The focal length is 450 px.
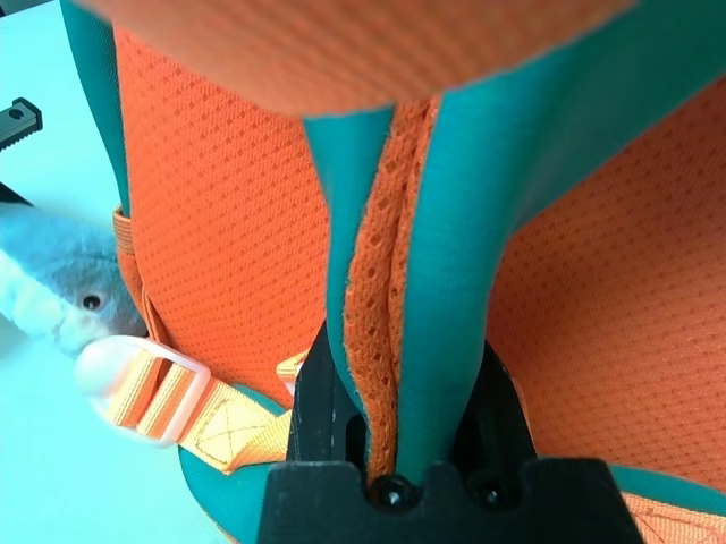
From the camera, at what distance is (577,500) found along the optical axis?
0.06 m

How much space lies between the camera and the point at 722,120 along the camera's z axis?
0.08 m

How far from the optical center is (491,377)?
0.09 m

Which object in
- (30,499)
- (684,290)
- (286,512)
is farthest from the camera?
(30,499)

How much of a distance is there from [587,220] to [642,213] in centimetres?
1.1

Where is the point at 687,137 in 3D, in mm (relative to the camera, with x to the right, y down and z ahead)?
(63, -25, 84)

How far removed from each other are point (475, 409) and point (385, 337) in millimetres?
25

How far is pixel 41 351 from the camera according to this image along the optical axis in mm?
237

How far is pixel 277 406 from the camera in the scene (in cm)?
13.8

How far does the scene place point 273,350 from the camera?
132 millimetres

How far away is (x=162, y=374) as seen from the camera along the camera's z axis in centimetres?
13.8

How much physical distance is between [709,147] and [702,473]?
79 millimetres

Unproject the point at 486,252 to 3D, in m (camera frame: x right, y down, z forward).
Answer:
(0.018, -0.003, 0.061)

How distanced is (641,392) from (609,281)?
3.1 cm

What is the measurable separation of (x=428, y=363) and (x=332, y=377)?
2.3cm

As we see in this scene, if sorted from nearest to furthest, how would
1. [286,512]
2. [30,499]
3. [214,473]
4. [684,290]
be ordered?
[286,512], [684,290], [214,473], [30,499]

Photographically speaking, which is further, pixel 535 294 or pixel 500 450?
pixel 535 294

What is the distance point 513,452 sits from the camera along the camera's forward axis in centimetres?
7.3

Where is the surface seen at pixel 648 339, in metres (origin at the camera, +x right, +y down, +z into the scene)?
(0.067, 0.016, 0.101)

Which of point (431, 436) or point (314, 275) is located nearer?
point (431, 436)

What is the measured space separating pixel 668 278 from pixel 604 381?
2.9 cm

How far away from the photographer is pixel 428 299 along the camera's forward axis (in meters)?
0.06
